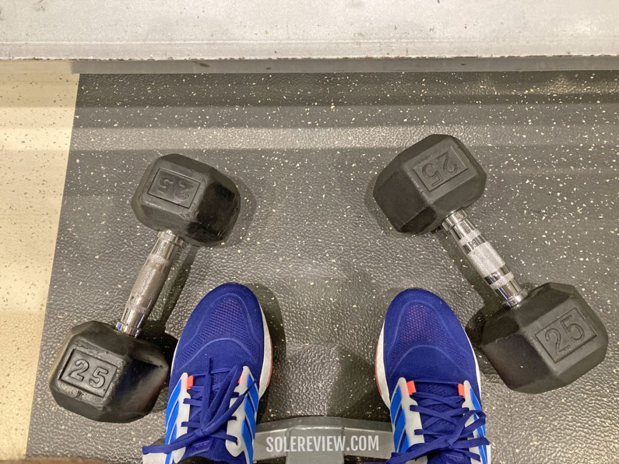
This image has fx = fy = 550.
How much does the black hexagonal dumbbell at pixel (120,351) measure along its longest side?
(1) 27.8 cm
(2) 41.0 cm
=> (1) 27.8 cm
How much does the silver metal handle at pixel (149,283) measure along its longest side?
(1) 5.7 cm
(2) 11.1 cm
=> (2) 11.1 cm
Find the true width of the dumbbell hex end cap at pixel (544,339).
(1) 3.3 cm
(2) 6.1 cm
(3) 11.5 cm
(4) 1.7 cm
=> (3) 11.5 cm
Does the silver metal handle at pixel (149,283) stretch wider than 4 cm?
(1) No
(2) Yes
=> (1) No
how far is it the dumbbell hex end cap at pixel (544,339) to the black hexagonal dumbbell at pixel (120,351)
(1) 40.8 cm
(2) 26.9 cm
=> (1) 40.8 cm
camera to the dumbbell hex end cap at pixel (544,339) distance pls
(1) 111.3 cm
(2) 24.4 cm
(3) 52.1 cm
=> (3) 52.1 cm
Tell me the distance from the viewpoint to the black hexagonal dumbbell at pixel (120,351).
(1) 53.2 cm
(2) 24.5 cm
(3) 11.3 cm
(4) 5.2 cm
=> (1) 53.2 cm
